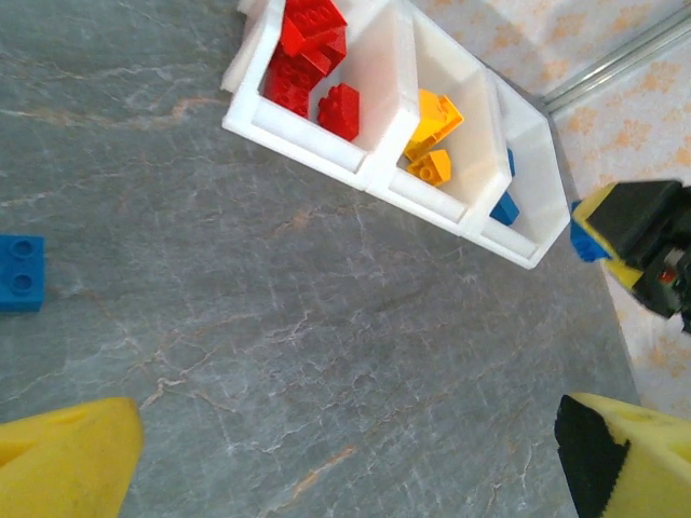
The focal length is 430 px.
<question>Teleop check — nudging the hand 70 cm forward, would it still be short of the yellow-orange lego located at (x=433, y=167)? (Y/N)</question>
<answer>N</answer>
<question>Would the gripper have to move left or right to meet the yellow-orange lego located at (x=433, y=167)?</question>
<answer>right</answer>
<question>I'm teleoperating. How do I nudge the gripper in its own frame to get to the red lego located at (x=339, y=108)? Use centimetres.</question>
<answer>left by 0.6 cm; up by 3.3 cm; forward by 29.6 cm</answer>
